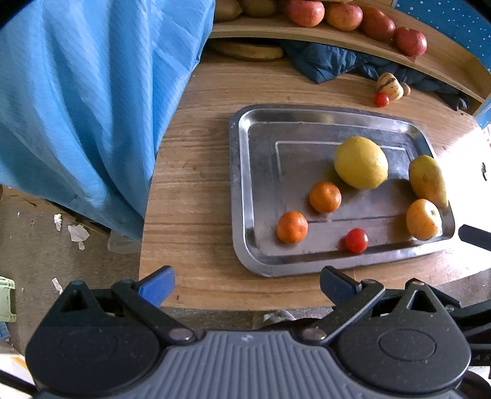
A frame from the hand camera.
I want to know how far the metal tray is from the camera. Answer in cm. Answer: 25.7
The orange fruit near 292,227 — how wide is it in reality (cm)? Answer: 2.9
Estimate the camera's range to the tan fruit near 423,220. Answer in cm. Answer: 19.1
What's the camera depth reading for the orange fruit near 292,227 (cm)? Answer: 19.9
